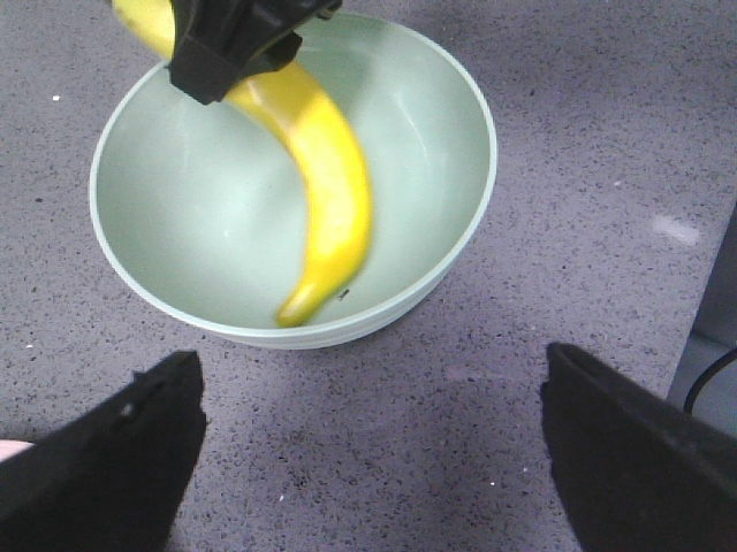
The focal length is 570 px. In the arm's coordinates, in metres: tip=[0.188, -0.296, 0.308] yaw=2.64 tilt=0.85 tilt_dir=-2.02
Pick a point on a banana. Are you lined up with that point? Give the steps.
Banana: at (328, 196)
Where the gripper would land if it went straight down: (377, 501)
Offset right in the picture ≈ -0.027 m
Offset up in the picture ≈ 0.146 m
Picture right, in the arm's axes = (cos(yaw), sin(yaw)) = (cos(2.64), sin(2.64)) = (-0.877, 0.481)
Picture up, in the arm's axes = (-sin(yaw), cos(yaw)) = (-0.481, -0.877)
Move = offset right · picture right + offset up · picture up = -0.027 · (-0.877, 0.481) + 0.146 · (-0.481, -0.877) = (-0.047, -0.141) m
Goal = tip + move = (0.188, -0.296) + (-0.047, -0.141) = (0.141, -0.437) m
Length of the move = √((-0.047)² + (-0.141)²) = 0.149 m
Lined up (within 0.02 m)? 0.149 ≥ 0.02, so no
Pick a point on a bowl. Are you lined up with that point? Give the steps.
Bowl: at (173, 217)
Where the gripper would land if it went straight down: (377, 501)
Offset right in the picture ≈ -0.113 m
Offset up in the picture ≈ 0.137 m
Picture right, in the arm's axes = (cos(yaw), sin(yaw)) = (cos(2.64), sin(2.64)) = (-0.877, 0.481)
Picture up, in the arm's axes = (-sin(yaw), cos(yaw)) = (-0.481, -0.877)
Move = offset right · picture right + offset up · picture up = -0.113 · (-0.877, 0.481) + 0.137 · (-0.481, -0.877) = (0.033, -0.175) m
Goal = tip + move = (0.188, -0.296) + (0.033, -0.175) = (0.221, -0.471) m
Length of the move = √(0.033² + (-0.175)²) = 0.178 m
Lined up (within 0.02 m)? 0.178 ≥ 0.02, so no
